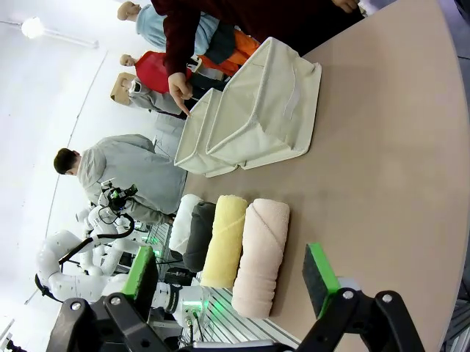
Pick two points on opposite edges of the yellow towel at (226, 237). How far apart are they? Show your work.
True size ≈ 21.3 cm
Endpoints: (216, 286), (235, 196)
Size in pixels = sqrt((235 - 216)^2 + (286 - 196)^2) = 92 px
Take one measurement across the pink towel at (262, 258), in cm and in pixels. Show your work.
True size ≈ 7.0 cm
Endpoints: (242, 255), (280, 262)
Size in pixels = sqrt((280 - 242)^2 + (262 - 255)^2) = 39 px
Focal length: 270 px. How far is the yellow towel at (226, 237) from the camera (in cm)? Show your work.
Depth = focal length * true size / size in pixels = 270 * 21.3 / 92 = 62.5 cm
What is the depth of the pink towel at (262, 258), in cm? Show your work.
Depth = focal length * true size / size in pixels = 270 * 7.0 / 39 = 48.5 cm
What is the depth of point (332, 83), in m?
0.48
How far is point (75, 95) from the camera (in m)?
4.14
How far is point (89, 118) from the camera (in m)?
4.27
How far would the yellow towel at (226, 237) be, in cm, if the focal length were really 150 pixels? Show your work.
Depth = focal length * true size / size in pixels = 150 * 21.3 / 92 = 34.7 cm
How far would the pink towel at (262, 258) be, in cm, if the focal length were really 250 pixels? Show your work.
Depth = focal length * true size / size in pixels = 250 * 7.0 / 39 = 44.9 cm
